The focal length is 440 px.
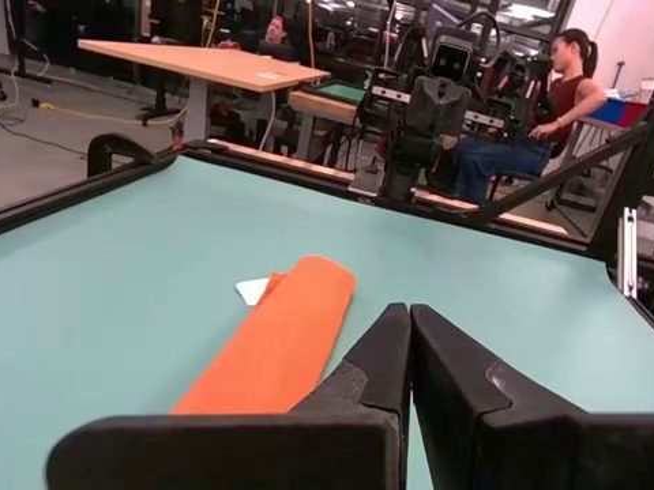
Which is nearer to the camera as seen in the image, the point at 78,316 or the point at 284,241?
the point at 78,316

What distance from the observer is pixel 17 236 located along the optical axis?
1.433ft

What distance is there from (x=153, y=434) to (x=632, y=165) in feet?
2.704

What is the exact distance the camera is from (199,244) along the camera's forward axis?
0.500 meters

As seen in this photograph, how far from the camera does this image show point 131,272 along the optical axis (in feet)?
1.361

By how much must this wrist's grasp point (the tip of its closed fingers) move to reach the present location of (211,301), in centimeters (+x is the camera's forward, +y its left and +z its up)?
(29.0, 12.0, -3.0)

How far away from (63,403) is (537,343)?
409 mm

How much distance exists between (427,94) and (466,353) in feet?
1.708

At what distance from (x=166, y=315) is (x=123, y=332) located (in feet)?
0.123

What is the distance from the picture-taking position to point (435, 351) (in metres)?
0.078

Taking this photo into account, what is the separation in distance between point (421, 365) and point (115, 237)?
457 millimetres

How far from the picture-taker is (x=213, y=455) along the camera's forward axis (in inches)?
1.45

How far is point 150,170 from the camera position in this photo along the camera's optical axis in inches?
27.27

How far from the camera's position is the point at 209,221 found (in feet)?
1.867

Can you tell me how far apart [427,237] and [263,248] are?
0.282 metres

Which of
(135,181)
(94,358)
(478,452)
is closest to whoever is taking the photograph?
(478,452)

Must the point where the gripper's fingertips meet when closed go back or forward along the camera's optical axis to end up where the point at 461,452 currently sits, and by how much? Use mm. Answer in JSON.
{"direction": "back", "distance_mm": 45}

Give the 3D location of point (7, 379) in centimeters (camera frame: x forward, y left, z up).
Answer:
(27.3, 18.5, -7.8)

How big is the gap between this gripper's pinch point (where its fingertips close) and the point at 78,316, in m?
0.310

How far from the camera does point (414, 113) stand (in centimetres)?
55.3

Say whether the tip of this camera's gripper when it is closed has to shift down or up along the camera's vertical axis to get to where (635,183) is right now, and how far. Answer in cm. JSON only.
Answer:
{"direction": "up", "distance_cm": 12.1}

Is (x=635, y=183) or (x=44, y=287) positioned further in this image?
(x=635, y=183)

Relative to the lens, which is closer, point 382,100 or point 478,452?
point 478,452

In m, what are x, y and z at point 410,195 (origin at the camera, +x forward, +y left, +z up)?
(0.750, -0.145, 0.085)

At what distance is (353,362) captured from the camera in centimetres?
7.4

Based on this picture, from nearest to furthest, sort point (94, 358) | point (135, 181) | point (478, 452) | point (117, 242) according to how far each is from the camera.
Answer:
point (478, 452) < point (94, 358) < point (117, 242) < point (135, 181)

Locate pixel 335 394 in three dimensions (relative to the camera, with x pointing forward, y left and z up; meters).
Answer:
(0.064, -0.001, -0.022)
